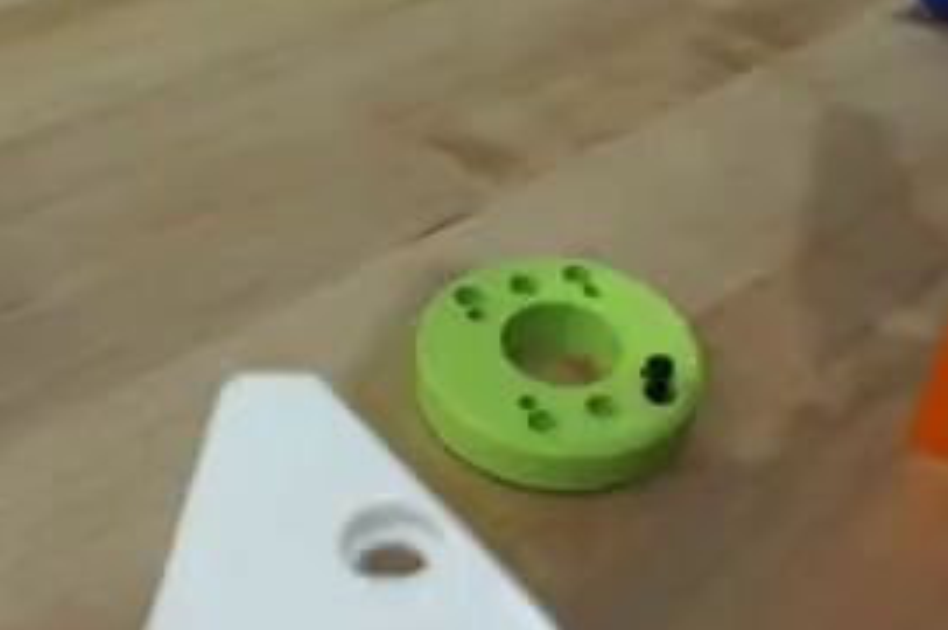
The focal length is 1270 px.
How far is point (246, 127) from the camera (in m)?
0.50
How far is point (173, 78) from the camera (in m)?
0.52
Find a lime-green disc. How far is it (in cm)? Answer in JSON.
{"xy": [561, 362], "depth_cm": 41.0}
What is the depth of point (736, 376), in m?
0.42
